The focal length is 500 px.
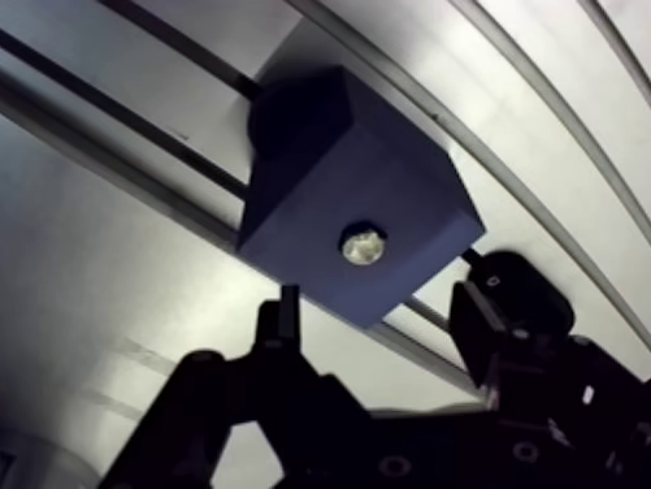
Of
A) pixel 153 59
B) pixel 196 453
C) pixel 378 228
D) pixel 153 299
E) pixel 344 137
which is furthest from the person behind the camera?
pixel 153 299

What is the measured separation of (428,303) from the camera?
0.32 meters

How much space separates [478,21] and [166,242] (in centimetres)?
20.4

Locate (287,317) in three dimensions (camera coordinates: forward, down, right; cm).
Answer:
(14.7, 2.2, -1.1)

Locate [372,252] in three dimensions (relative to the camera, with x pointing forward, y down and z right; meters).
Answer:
(0.202, 0.003, 0.019)

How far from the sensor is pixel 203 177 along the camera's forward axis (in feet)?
0.85

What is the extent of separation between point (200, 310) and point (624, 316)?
32.1cm

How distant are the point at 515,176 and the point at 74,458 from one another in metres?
0.47

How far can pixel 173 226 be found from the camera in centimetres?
26.4

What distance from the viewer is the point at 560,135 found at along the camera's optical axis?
24.8cm

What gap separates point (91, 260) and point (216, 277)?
0.08 m

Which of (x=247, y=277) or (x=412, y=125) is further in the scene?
(x=247, y=277)

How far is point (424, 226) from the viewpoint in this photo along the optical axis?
198 millimetres

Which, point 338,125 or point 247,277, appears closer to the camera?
point 338,125

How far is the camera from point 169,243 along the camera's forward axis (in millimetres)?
272

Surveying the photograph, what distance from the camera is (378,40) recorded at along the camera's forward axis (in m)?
0.22

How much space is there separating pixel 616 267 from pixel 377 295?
201 mm

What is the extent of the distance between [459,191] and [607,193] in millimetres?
130

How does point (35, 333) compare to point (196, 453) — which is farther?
point (35, 333)

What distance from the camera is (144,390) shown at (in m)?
0.35

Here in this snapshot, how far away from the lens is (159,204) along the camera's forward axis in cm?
25.9

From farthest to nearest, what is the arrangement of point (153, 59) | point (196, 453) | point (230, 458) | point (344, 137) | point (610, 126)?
point (230, 458) → point (610, 126) → point (153, 59) → point (344, 137) → point (196, 453)

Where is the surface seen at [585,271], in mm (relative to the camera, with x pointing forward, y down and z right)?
(313, 18, 181)
